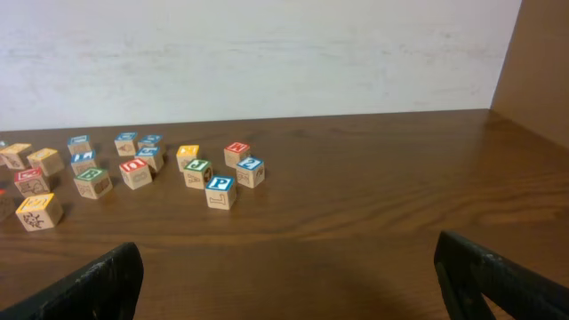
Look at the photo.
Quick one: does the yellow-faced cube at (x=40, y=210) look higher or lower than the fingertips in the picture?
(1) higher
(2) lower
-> (1)
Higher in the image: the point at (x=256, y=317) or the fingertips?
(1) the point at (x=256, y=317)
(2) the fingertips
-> (2)
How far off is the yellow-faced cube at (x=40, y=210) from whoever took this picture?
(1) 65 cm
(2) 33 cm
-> (2)
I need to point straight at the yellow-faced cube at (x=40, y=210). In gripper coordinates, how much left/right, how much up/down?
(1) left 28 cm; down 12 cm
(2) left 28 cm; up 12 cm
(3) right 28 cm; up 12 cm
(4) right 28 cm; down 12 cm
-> (1)
